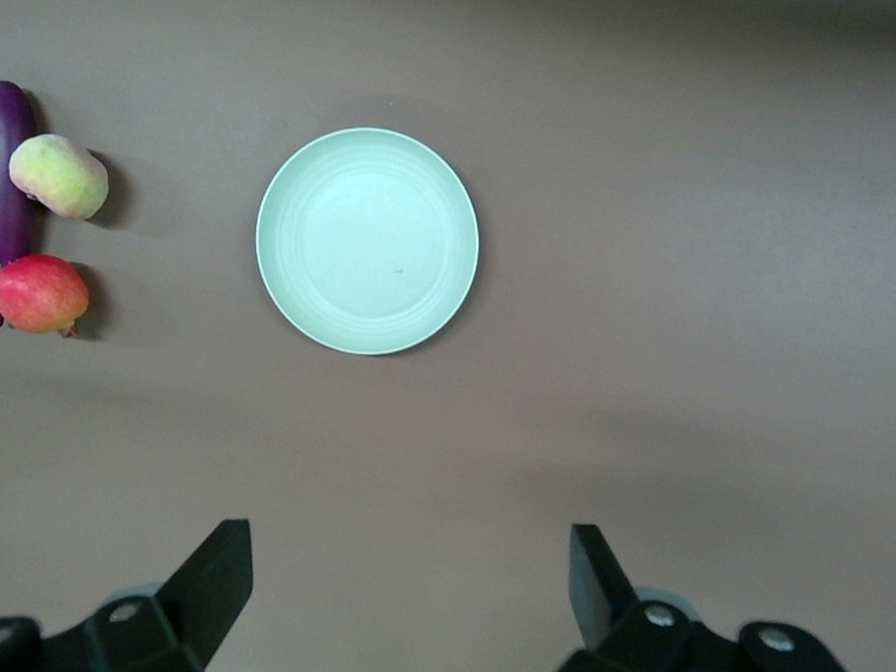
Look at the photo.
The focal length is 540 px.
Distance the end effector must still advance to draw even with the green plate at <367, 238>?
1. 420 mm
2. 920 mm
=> 1
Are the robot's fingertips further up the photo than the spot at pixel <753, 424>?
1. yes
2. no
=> 2
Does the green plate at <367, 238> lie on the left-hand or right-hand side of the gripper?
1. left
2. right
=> 1
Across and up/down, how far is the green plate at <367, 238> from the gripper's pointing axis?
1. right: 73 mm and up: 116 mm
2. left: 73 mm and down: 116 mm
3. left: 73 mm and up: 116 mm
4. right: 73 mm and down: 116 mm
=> 3
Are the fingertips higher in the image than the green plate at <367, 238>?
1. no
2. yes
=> 1
